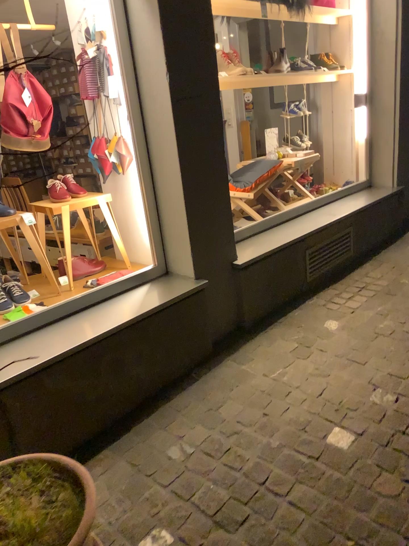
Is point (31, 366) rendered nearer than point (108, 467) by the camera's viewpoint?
Yes

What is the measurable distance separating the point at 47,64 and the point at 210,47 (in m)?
0.86

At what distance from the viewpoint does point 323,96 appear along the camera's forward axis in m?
4.19

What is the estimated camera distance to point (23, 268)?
2.55m

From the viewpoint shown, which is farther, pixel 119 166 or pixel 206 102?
pixel 119 166

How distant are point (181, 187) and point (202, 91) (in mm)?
492

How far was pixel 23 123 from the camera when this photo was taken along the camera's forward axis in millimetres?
2379

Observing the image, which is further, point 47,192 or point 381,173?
point 381,173

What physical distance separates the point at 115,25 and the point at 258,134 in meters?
2.65

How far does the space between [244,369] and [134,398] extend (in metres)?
0.58

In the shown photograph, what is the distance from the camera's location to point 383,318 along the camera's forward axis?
2652 millimetres

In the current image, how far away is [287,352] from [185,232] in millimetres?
843

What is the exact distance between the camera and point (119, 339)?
202 centimetres

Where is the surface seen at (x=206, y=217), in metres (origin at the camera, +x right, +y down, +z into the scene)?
(0.02, -0.26, 2.41)

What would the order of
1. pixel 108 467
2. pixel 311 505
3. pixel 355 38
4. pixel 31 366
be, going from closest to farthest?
pixel 31 366
pixel 311 505
pixel 108 467
pixel 355 38

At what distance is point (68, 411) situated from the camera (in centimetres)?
189

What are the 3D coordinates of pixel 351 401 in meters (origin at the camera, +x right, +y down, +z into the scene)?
(0.66, 0.59, 2.00)

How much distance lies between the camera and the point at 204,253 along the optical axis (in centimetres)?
245

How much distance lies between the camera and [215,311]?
8.32 ft

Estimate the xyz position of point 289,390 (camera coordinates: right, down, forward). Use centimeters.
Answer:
(41, 58, 213)

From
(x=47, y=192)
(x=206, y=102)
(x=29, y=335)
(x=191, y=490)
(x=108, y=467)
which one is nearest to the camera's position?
(x=191, y=490)

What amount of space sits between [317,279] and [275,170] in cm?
91

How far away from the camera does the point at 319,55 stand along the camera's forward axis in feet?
12.9
